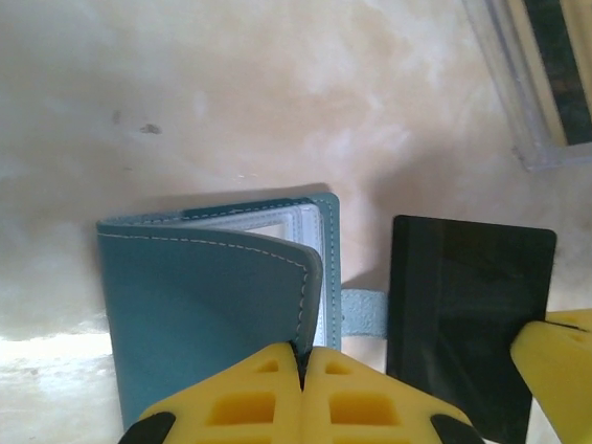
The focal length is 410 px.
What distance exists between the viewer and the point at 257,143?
0.468 feet

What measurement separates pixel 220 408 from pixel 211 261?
0.05 meters

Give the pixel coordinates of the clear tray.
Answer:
(584,153)

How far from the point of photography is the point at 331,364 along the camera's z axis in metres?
0.08

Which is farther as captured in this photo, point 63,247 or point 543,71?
point 543,71

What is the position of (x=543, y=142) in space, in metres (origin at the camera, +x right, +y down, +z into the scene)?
(0.129, -0.041, 0.212)

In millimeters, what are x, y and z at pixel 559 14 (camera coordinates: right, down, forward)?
(110, -87, 168)

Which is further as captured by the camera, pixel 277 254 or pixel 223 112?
pixel 223 112

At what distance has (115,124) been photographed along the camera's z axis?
0.12 metres

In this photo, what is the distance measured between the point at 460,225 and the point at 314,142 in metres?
0.06

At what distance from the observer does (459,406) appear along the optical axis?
0.517 ft

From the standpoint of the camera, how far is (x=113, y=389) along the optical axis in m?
0.14

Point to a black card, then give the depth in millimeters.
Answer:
(463, 311), 150 millimeters

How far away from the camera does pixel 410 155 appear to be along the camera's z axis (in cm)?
17.6

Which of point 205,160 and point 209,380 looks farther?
point 205,160

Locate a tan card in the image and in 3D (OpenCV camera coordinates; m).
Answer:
[573, 59], at (0.122, -0.072, 0.178)

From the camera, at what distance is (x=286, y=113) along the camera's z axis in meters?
0.14

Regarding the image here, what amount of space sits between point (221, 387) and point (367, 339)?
0.12 meters

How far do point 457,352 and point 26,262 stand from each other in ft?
0.48

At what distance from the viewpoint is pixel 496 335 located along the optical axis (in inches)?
5.77
